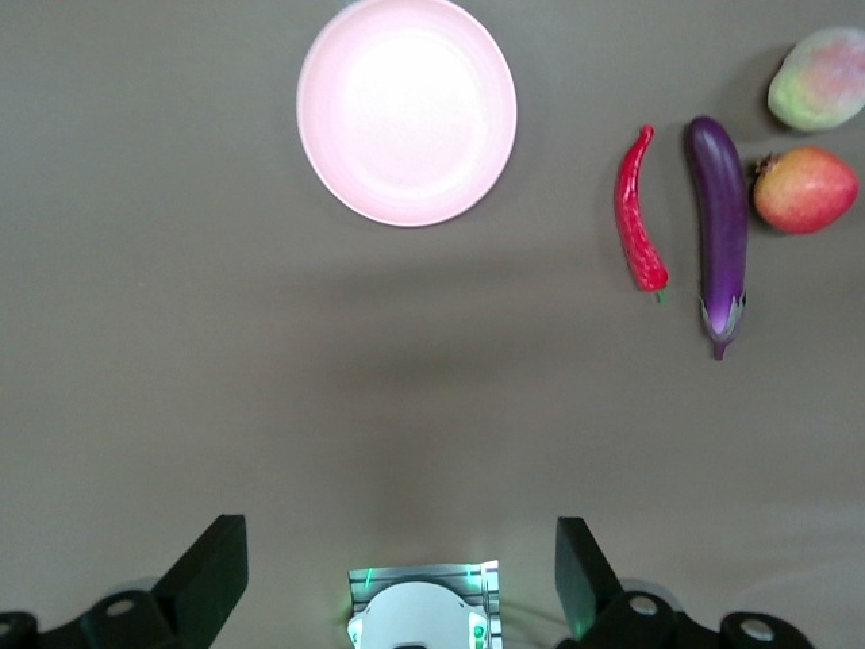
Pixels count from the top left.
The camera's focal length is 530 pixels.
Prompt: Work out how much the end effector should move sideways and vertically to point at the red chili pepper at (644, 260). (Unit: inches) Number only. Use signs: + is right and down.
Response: (8.5, -4.0)

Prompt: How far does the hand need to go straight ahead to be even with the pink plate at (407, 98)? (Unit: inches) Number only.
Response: 13.2

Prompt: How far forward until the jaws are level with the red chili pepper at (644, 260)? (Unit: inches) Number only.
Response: 14.4

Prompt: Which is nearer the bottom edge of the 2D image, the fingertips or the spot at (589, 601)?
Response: the spot at (589, 601)

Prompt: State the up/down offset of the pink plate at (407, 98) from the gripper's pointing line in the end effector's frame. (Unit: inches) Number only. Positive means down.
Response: -9.7

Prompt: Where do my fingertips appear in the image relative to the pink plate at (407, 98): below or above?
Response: below

